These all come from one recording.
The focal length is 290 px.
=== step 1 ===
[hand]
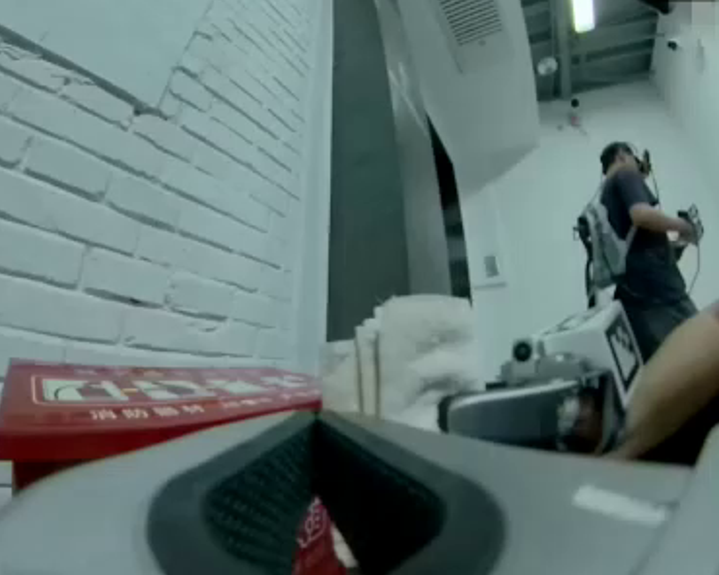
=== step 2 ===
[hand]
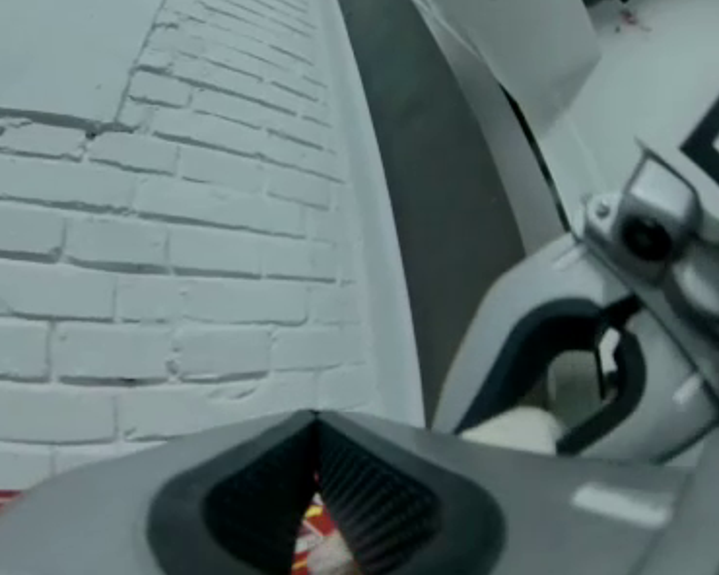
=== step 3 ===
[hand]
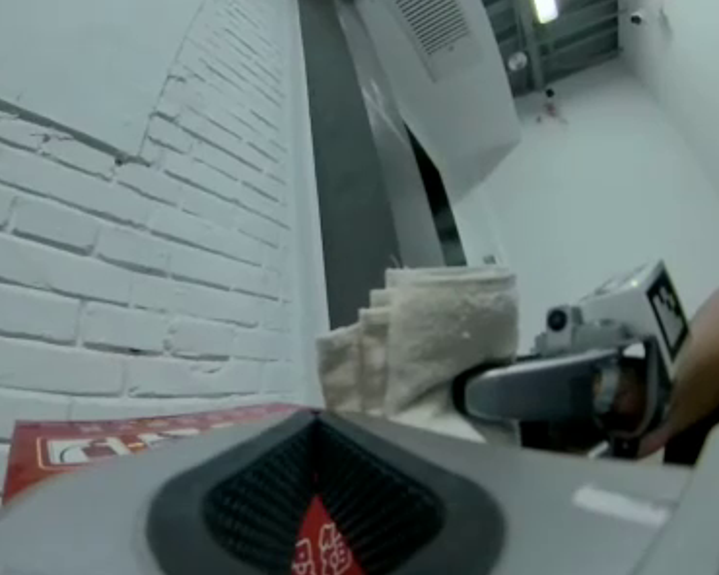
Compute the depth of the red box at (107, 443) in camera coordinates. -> About 0.6 ft
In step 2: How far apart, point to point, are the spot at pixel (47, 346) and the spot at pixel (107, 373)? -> About 0.2 ft
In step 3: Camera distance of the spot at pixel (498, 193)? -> About 9.4 ft
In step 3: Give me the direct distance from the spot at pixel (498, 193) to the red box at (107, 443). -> About 10.9 ft
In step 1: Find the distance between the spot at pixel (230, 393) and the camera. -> About 0.8 ft
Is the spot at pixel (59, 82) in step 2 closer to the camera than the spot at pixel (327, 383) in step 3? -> No
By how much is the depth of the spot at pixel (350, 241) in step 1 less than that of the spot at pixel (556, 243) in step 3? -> 6.2 ft
